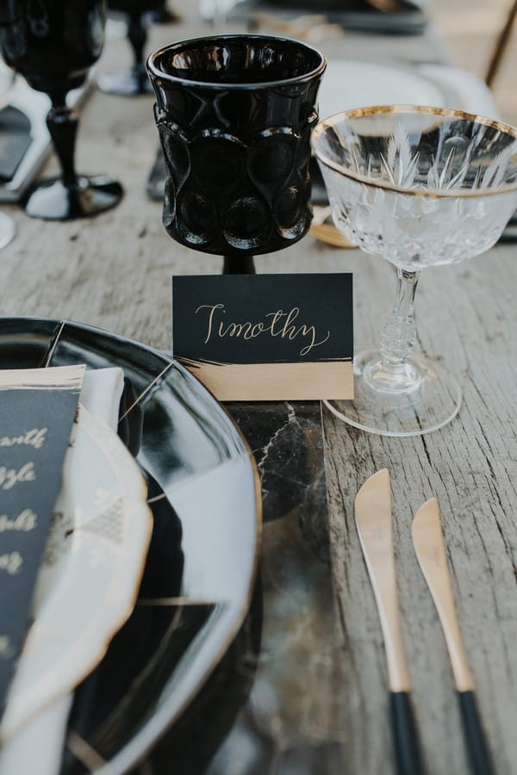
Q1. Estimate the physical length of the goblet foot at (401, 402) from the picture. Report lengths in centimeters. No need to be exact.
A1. 7 cm

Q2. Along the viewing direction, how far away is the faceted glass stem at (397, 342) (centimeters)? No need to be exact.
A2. 50 cm

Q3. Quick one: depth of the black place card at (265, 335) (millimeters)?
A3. 481 mm

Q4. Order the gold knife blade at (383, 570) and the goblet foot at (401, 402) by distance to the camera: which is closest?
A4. the gold knife blade

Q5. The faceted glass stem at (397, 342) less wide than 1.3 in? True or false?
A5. true

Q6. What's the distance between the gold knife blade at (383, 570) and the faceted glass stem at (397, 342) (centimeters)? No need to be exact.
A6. 13 cm

